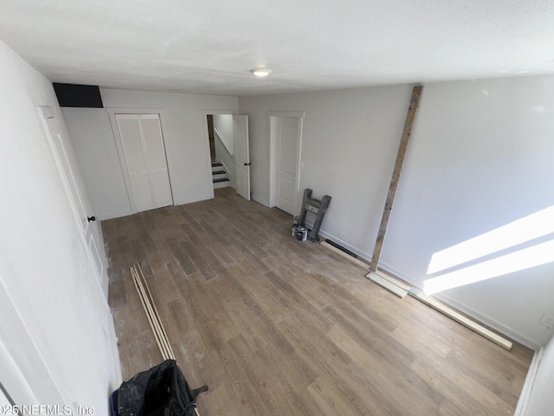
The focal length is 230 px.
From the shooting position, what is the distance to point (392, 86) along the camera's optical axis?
8.52ft

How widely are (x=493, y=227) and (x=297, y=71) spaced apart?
2.26 m

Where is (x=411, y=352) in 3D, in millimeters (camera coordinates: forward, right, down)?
(2069, 1213, 1306)

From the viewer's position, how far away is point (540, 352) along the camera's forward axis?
201 cm

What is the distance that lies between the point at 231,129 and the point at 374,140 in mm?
3995

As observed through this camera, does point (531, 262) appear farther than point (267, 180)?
No

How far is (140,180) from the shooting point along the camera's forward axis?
453cm

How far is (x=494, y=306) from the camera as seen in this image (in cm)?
227

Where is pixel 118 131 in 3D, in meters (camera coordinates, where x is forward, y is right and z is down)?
(4.02, -2.80, -1.35)

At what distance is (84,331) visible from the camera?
3.83 ft

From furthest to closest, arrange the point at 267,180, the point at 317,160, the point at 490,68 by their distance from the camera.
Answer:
the point at 267,180 → the point at 317,160 → the point at 490,68

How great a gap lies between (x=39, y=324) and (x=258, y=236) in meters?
3.26

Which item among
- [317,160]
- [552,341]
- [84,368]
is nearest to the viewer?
[84,368]

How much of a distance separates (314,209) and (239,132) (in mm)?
2604

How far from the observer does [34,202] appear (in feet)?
3.24

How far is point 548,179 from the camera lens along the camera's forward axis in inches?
71.6

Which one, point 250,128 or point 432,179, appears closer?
point 432,179

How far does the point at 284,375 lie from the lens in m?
1.85

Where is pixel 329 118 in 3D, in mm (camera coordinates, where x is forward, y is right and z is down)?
(3329, 764, -1296)

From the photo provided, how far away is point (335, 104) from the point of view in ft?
10.5

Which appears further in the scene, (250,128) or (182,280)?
(250,128)

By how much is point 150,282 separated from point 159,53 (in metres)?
2.51

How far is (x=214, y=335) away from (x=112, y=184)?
3.61 m
